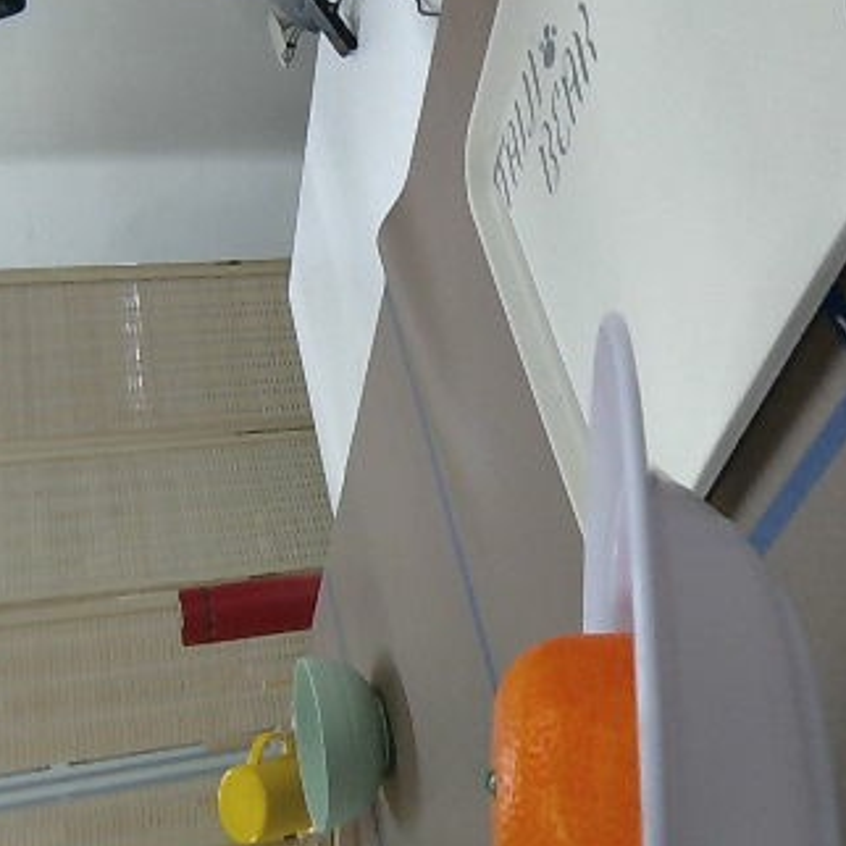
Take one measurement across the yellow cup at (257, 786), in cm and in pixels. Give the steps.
True size ≈ 7.9 cm
Endpoints: (250, 750), (270, 842)
Apparent size = √((270 - 250)² + (842 - 750)²) = 94 px
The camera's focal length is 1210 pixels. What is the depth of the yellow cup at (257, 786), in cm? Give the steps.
Depth = focal length · true size / apparent size = 1210 · 7.9 / 94 = 101.7 cm
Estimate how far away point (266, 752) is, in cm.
107.6
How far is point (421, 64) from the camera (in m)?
1.099
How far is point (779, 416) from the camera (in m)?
0.389
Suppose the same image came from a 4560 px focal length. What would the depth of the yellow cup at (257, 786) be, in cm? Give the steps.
Depth = focal length · true size / apparent size = 4560 · 7.9 / 94 = 383.2 cm
